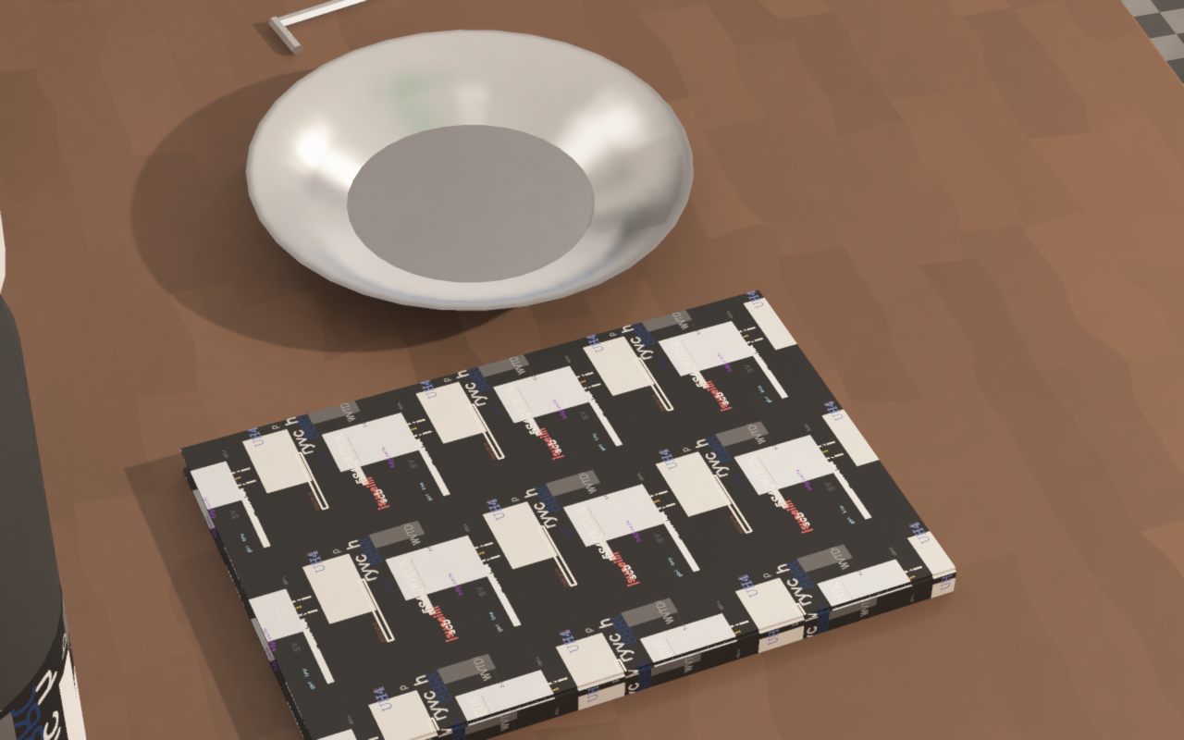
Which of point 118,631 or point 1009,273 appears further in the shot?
point 1009,273

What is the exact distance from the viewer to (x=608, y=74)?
1.015 meters

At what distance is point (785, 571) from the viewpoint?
2.790ft

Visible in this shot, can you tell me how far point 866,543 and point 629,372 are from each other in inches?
4.13

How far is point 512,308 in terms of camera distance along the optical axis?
951mm

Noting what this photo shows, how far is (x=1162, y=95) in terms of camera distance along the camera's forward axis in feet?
3.430

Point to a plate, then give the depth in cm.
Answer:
(469, 169), 99.9 cm

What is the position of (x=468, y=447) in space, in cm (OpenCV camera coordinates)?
(-3.9, 2.5, 88.7)

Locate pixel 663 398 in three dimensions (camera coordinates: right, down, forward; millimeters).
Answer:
(23, 9, 905)

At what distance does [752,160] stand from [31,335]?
266mm

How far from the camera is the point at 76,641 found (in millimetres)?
837

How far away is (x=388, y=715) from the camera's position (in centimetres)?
80.6

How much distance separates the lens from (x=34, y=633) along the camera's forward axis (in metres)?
0.619

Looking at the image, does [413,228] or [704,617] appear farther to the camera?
[413,228]

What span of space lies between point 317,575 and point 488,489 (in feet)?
0.208

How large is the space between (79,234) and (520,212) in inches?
6.09

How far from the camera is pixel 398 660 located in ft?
2.693

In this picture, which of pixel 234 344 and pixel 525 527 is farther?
pixel 234 344
